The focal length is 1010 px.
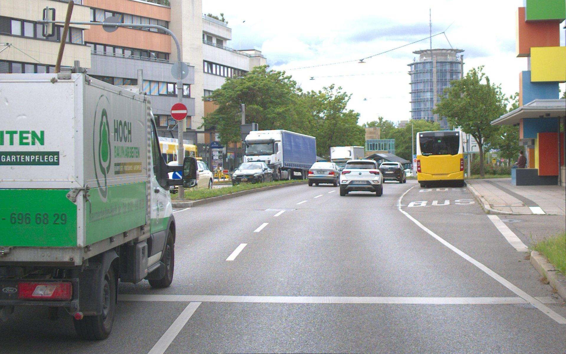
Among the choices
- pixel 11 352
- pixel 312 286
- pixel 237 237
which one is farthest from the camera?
pixel 237 237

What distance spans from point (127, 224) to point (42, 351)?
121cm

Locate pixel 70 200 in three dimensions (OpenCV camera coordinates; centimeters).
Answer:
(-136, 17, 653)

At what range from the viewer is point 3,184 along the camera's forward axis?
6288mm

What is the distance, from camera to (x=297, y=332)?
893 cm

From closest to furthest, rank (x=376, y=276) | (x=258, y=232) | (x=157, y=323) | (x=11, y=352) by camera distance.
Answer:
(x=11, y=352), (x=157, y=323), (x=376, y=276), (x=258, y=232)

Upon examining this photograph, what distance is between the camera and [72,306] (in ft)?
23.7

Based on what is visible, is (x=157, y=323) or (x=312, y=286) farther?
(x=312, y=286)

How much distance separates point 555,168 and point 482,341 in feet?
133

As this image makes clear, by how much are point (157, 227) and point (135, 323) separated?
146 cm

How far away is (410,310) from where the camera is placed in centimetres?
1017

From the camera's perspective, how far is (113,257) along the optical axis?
9.06 metres

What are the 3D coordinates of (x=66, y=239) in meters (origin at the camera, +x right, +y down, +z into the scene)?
(-1.38, 0.42, 6.48)

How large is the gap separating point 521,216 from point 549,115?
77.6 ft

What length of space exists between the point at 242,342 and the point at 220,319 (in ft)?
3.51

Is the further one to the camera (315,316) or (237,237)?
(237,237)

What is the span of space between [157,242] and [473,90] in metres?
62.7

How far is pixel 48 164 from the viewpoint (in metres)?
6.28

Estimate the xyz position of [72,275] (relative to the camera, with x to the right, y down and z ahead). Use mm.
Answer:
(-1466, 712, 7106)

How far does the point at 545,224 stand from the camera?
23.0 m

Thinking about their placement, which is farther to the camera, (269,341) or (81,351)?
(269,341)

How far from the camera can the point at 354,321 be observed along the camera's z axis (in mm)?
9674

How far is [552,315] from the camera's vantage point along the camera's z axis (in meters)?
9.97
